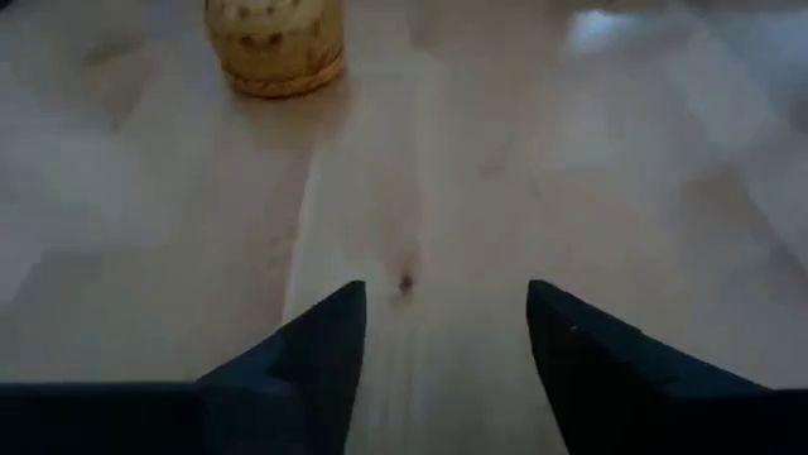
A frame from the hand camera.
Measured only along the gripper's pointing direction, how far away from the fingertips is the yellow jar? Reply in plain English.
10.3 centimeters ahead.

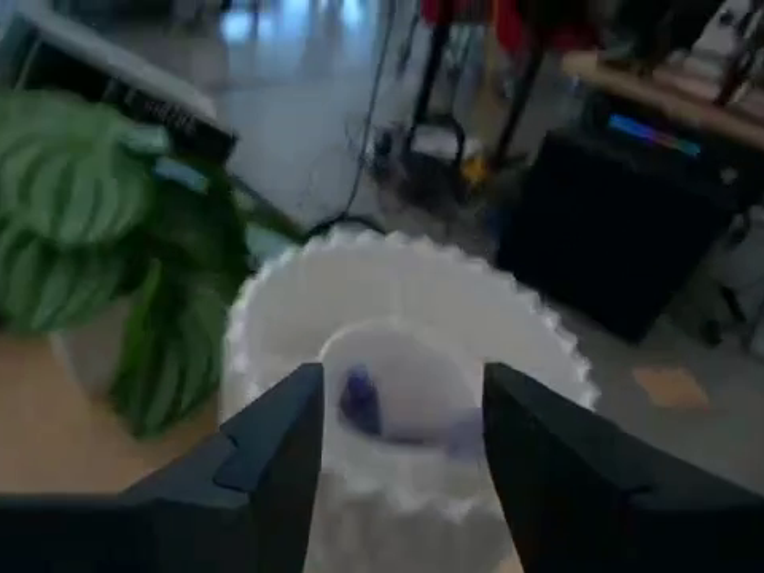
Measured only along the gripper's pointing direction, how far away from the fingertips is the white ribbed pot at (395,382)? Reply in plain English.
5.1 centimeters ahead.

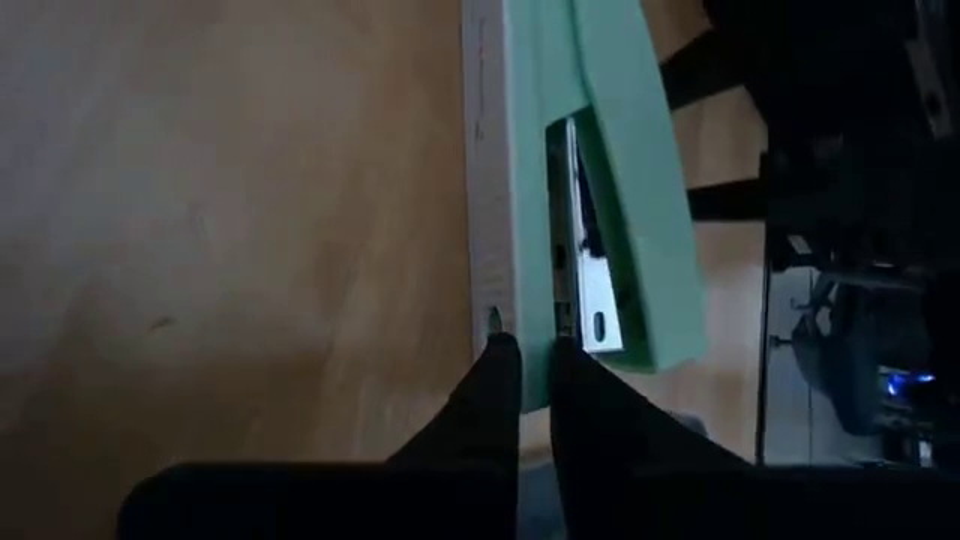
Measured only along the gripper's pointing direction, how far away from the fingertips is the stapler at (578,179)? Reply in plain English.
2.5 centimeters ahead.

